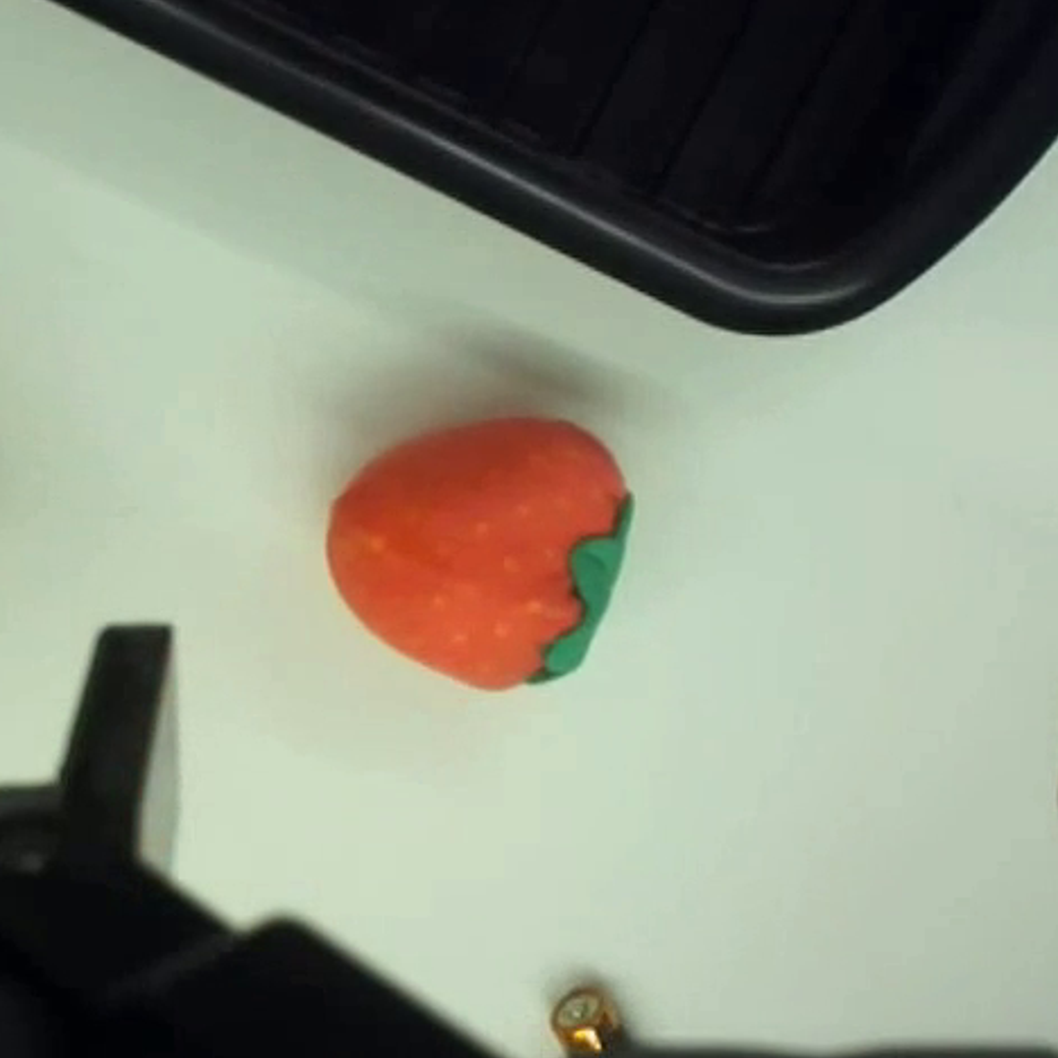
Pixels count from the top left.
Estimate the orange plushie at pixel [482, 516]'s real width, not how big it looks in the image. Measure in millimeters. 51
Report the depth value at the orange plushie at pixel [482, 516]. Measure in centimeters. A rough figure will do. 29
